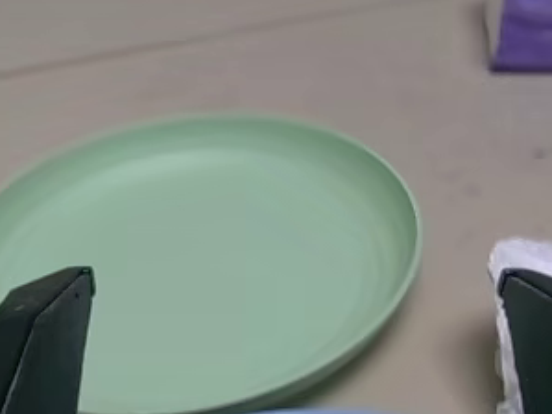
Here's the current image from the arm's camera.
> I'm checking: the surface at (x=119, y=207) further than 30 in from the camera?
no
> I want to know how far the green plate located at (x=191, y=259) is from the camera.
12.1 in
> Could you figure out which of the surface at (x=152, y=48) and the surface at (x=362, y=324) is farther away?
the surface at (x=152, y=48)
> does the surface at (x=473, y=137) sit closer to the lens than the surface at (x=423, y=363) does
no
